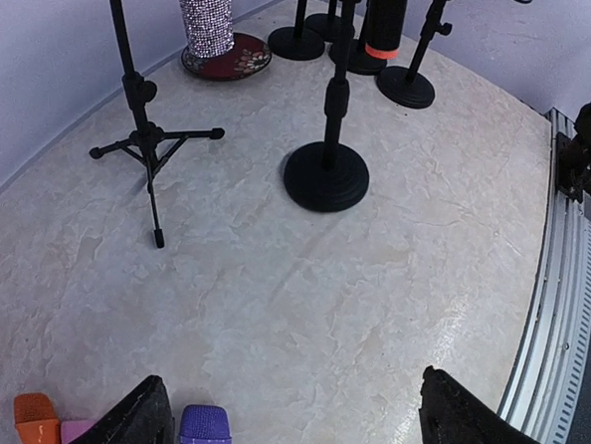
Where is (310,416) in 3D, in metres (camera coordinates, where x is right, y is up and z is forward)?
(0.016, -0.191, 0.309)

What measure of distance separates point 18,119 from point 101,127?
0.446ft

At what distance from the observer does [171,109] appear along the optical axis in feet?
1.646

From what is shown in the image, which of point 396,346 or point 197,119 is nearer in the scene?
point 396,346

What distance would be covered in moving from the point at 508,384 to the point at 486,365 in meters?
0.043

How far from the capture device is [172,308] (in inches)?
13.77

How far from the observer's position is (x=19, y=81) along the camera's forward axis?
1.158 ft

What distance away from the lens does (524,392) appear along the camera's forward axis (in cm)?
33.4

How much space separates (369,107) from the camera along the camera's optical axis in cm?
55.7

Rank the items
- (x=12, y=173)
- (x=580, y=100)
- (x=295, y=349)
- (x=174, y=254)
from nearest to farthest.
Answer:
(x=295, y=349) < (x=174, y=254) < (x=12, y=173) < (x=580, y=100)

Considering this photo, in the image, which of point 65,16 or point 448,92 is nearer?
point 65,16

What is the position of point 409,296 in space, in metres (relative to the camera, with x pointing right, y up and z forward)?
(0.133, -0.086, 0.390)

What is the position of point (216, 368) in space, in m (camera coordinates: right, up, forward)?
(-0.078, -0.146, 0.324)

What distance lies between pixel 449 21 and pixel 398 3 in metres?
0.590

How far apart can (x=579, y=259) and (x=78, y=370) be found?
0.720 m

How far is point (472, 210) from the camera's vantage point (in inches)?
18.46

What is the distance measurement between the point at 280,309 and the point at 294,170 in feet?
0.577

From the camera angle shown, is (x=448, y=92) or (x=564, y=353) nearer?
(x=564, y=353)

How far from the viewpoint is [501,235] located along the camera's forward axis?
17.87 inches

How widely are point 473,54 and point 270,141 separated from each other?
2.018 ft

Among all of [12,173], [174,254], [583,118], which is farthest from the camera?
[583,118]

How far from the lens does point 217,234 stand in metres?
0.402

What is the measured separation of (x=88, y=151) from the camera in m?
0.441
